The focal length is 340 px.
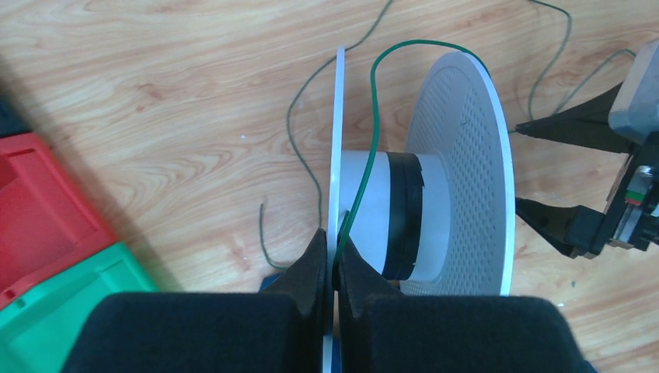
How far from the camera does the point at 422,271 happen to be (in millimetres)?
179

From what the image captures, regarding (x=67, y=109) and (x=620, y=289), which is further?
(x=620, y=289)

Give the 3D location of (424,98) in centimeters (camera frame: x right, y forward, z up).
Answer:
(5.7, 21.5, 5.9)

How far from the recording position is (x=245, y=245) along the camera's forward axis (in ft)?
1.087

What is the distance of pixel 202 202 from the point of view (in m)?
0.328

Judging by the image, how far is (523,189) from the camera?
13.30 inches

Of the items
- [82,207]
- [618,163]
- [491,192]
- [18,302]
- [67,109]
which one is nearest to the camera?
[491,192]

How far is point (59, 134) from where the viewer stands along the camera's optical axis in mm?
320

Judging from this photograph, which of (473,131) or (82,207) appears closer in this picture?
(473,131)

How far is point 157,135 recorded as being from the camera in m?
0.323

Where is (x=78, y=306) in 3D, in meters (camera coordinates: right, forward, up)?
(-0.254, 0.326, -0.115)

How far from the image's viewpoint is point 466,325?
0.106ft

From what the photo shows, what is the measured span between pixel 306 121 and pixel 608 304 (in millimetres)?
365

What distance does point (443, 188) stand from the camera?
178mm

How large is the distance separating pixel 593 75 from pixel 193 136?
403 millimetres

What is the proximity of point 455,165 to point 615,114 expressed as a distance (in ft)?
0.360

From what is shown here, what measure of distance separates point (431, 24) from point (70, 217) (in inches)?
14.74
